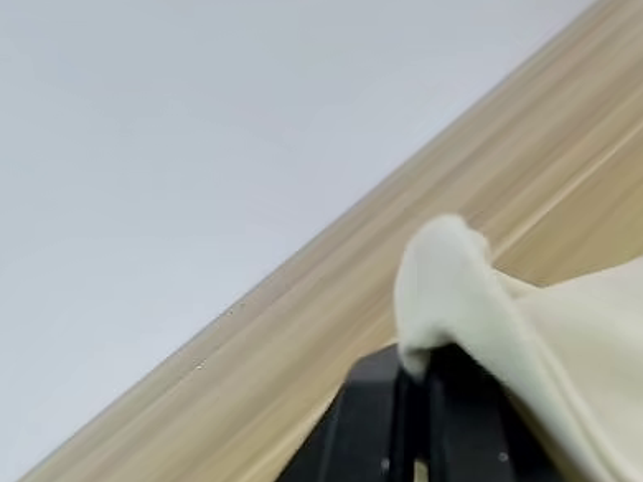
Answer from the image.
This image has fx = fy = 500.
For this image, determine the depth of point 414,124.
about 64.0 cm
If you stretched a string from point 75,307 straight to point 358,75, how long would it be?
about 40.8 cm
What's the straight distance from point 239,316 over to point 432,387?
about 52.9 cm
